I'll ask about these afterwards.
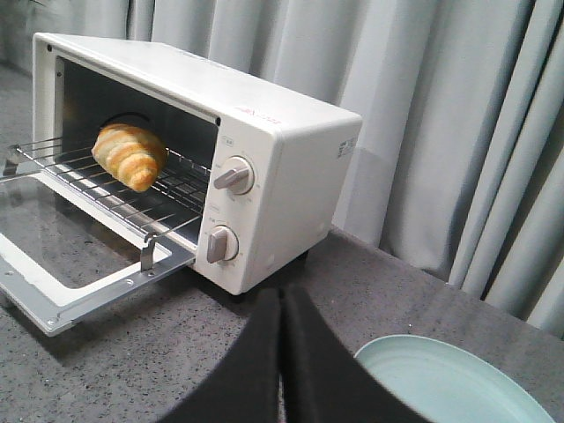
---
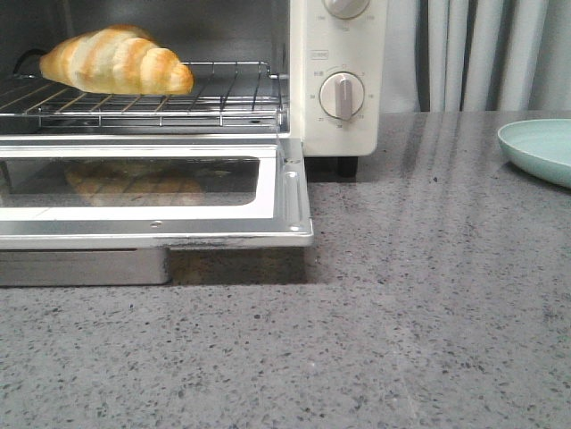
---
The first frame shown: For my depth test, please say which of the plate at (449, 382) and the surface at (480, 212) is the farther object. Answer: surface at (480, 212)
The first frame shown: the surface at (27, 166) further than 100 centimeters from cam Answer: no
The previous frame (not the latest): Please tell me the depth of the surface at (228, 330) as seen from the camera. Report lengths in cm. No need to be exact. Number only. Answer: 44
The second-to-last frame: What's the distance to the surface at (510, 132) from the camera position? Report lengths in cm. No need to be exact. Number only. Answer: 57
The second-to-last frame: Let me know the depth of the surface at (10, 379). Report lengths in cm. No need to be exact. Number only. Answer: 33
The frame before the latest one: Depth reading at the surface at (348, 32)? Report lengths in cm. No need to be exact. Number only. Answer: 69
